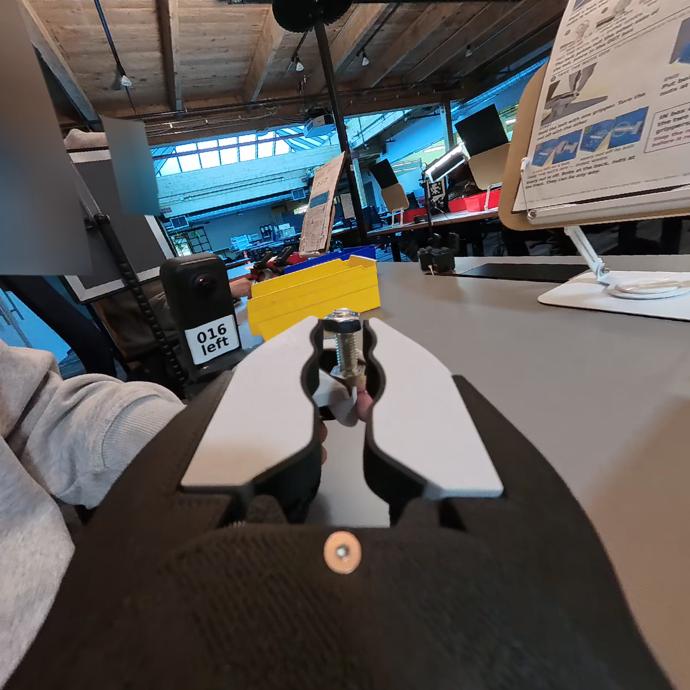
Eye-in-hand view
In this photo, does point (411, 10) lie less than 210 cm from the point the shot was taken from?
No

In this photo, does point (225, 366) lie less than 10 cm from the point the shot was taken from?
No

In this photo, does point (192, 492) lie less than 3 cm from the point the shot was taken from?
No

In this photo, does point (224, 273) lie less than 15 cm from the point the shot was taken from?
No

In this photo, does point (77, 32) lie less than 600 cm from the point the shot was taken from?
Yes

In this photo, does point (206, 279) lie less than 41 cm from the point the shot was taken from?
Yes

